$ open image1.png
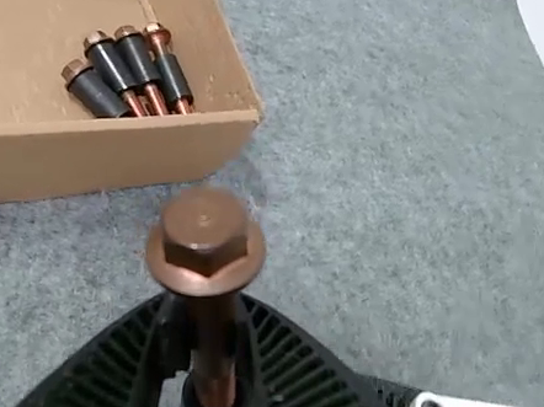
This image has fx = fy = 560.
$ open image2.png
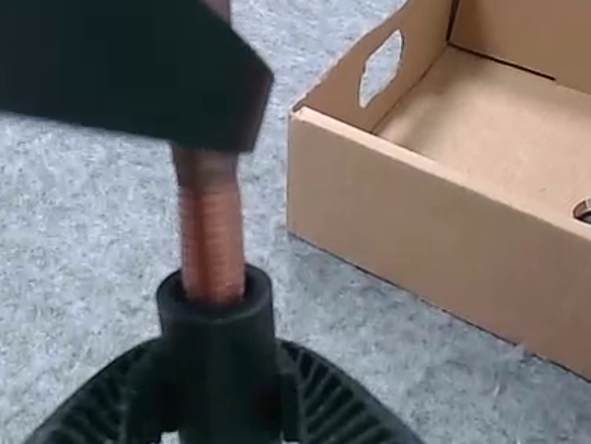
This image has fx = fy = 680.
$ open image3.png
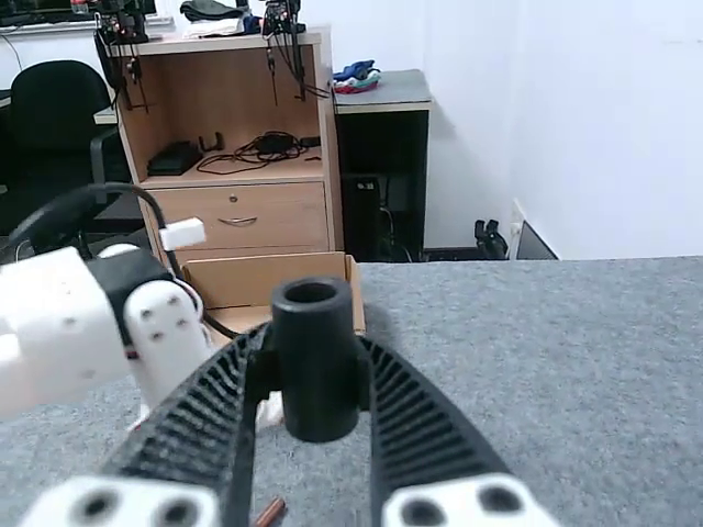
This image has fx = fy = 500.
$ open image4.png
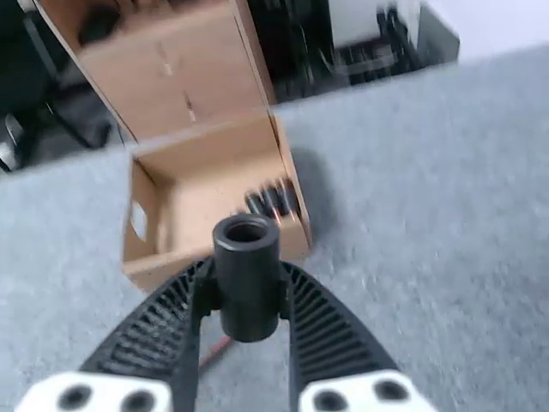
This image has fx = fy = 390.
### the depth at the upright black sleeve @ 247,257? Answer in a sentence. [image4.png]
In camera coordinates, the upright black sleeve @ 247,257 has a depth of 110 mm.

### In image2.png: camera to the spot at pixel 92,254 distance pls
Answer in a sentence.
Relative to the camera, the spot at pixel 92,254 sits at a depth of 288 mm.

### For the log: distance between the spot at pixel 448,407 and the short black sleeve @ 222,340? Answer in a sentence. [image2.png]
Measured point to point, the spot at pixel 448,407 and the short black sleeve @ 222,340 are 154 mm apart.

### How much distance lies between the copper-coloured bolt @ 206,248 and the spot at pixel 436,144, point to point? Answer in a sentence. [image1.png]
The distance from the copper-coloured bolt @ 206,248 to the spot at pixel 436,144 is 429 mm.

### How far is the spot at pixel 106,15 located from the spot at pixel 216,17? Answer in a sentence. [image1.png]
The actual distance between the spot at pixel 106,15 and the spot at pixel 216,17 is close to 90 mm.

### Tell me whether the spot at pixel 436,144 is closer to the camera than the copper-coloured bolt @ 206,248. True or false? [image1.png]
false

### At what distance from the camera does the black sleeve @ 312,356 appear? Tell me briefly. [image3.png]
The scene depth at the black sleeve @ 312,356 is 116 mm.

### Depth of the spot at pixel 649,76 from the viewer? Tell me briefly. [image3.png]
The spot at pixel 649,76 sits 834 mm from the camera.

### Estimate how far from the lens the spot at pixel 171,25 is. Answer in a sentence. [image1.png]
The camera is separated from the spot at pixel 171,25 by 366 mm.

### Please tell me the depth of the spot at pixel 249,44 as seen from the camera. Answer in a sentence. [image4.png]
The estimated depth of the spot at pixel 249,44 from the camera is 1089 mm.

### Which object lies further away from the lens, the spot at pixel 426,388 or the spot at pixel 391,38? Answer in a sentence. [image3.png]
For the spot at pixel 426,388 versus the spot at pixel 391,38, the deeper object is the spot at pixel 391,38.

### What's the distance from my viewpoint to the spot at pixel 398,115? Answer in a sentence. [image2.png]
From the lens, the spot at pixel 398,115 is about 360 mm away.

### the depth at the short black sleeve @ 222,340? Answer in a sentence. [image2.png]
From where the picture was taken, the short black sleeve @ 222,340 is about 109 mm away.

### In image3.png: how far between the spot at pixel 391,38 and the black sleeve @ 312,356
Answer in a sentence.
The black sleeve @ 312,356 lies at a distance from the spot at pixel 391,38 of about 1594 mm.

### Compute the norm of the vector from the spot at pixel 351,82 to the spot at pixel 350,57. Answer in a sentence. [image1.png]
The spot at pixel 350,57 lies at a distance from the spot at pixel 351,82 of about 35 mm.

